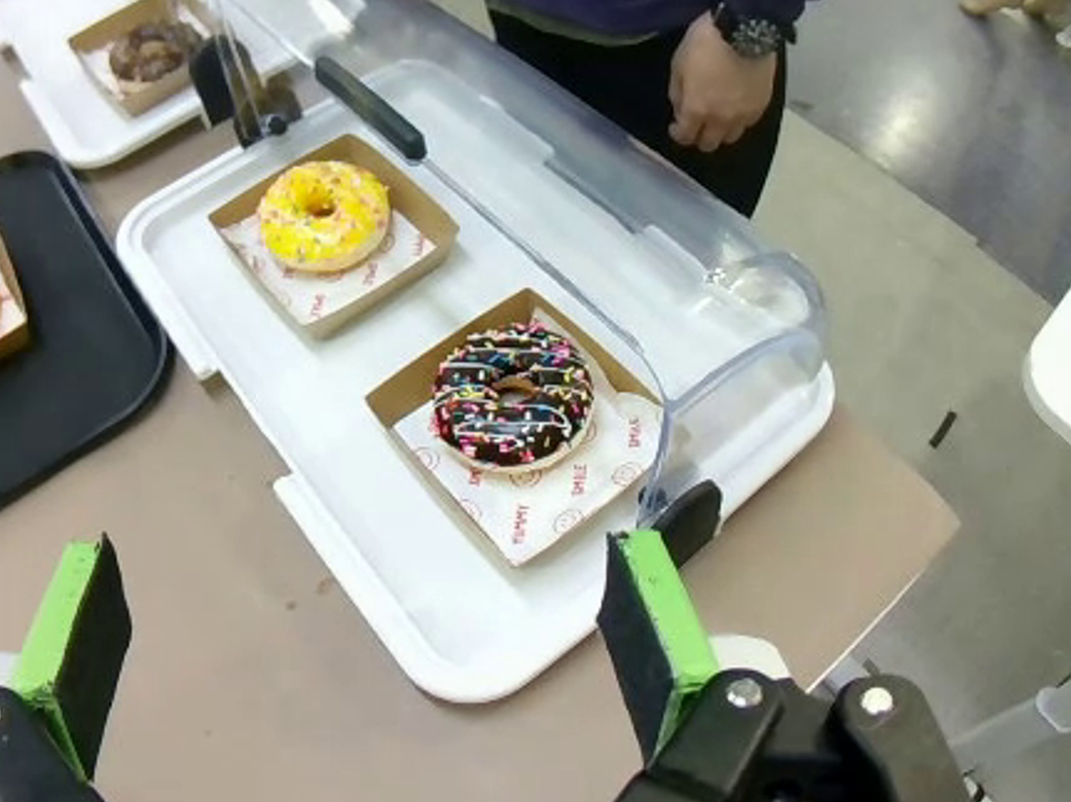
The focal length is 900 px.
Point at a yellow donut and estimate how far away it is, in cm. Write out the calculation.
Pixel: (324, 214)
Edges: (257, 217), (388, 217)
Size in the image = 388 − 257 = 131 px
Actual size ≈ 9.4 cm
Distance from the camera = focal length × actual size ÷ size in the image = 900 × 9.4 ÷ 131 = 64.6 cm
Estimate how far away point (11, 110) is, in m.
0.836
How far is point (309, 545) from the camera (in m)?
0.505
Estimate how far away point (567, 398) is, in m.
0.501
